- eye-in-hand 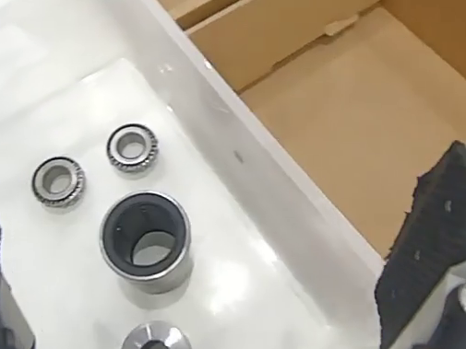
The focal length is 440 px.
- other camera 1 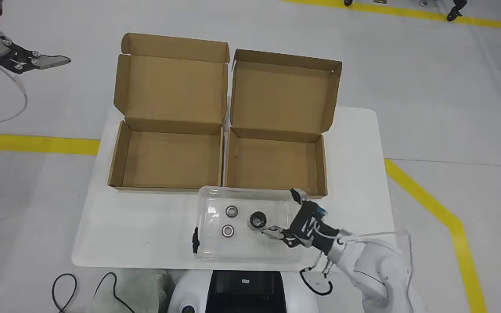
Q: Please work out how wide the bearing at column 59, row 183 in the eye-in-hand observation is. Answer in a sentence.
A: The real-world width of the bearing at column 59, row 183 in the eye-in-hand observation is close to 3.8 centimetres.
